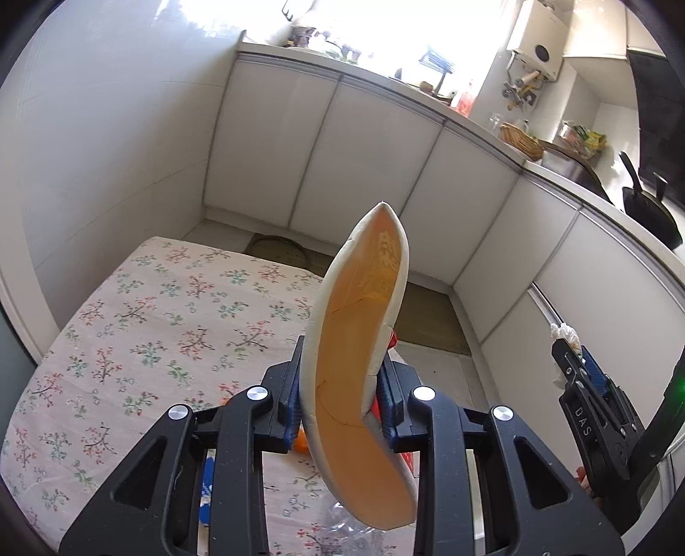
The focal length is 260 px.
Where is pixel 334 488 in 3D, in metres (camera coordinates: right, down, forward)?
(-0.003, 0.084, 0.082)

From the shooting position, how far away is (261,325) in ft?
1.338

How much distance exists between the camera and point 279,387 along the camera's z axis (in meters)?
0.083

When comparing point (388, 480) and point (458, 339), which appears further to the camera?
point (458, 339)

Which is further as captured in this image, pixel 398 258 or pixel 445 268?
pixel 445 268

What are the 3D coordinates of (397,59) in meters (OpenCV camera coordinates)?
(0.310, -1.242, 1.069)

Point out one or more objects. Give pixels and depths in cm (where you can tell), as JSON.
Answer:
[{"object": "blue-and-white wrapper", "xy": [208, 483]}, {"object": "matt floral cloth", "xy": [150, 334], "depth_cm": 31.2}]

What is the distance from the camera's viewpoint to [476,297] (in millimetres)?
1002

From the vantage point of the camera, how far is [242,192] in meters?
0.969

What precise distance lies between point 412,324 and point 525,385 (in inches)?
19.89

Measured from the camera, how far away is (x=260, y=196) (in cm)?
97.8

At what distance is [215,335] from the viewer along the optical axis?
0.362 metres

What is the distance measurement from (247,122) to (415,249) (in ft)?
2.794

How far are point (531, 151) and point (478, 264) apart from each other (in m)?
0.583

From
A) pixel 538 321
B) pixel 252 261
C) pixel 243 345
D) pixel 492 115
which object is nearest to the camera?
pixel 243 345

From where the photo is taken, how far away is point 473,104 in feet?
3.720

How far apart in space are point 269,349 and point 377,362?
1.076ft

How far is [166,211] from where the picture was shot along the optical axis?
0.716 meters
